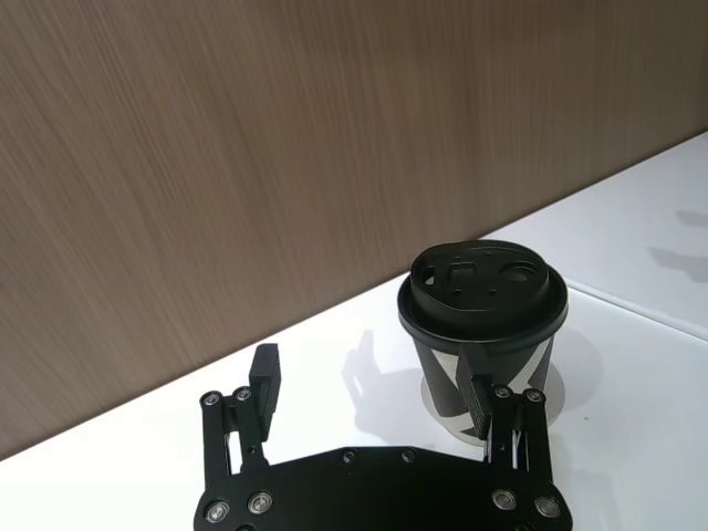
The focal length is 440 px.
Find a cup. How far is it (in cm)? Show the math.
Location: (488, 295)
Edge pixels: (400, 314), (549, 360)
Size in pixels = √((549 − 400)² + (360 − 314)²) = 156 px
Actual size ≈ 8.2 cm
Distance = focal length × actual size / size in pixels = 440 × 8.2 / 156 = 23.1 cm
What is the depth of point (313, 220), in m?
0.38
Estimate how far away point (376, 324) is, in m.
0.40
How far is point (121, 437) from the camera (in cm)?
34.7
